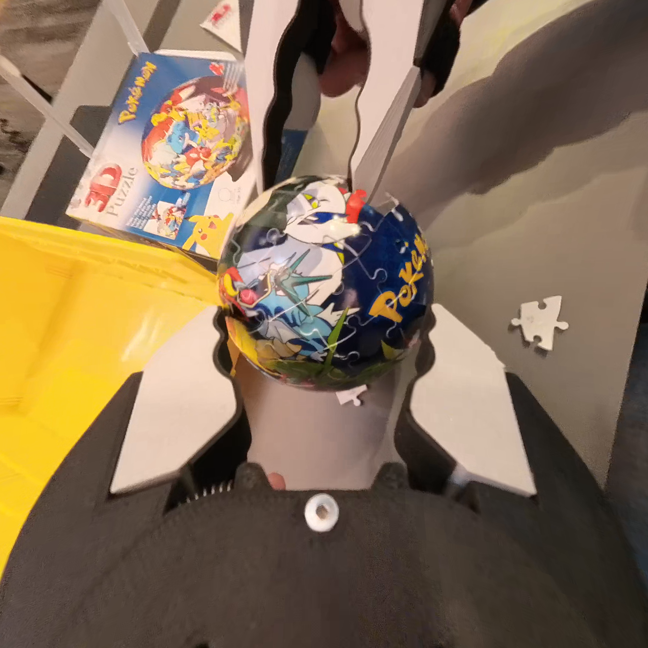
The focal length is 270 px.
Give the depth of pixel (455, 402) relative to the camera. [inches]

2.9

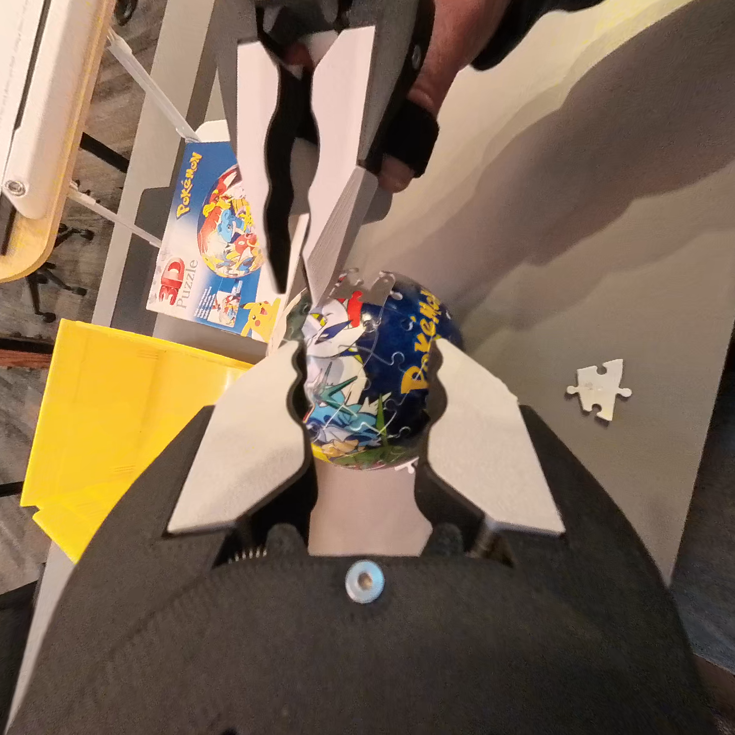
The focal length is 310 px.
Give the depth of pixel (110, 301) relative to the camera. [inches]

19.7

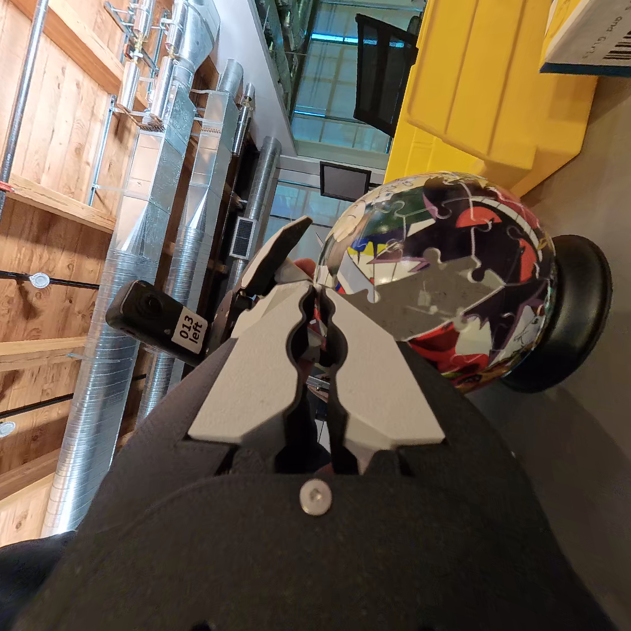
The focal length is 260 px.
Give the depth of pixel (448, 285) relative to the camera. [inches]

4.3

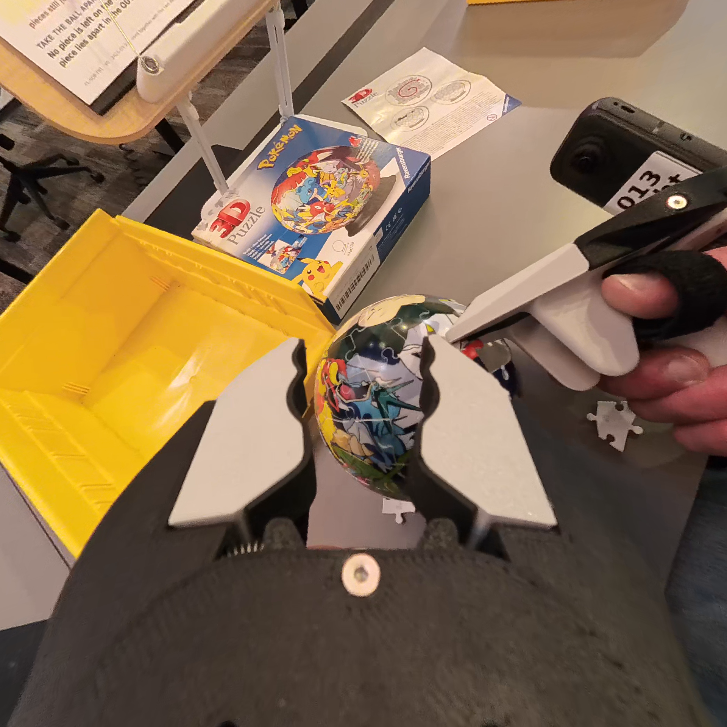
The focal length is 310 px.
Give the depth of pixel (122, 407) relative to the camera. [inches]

13.6

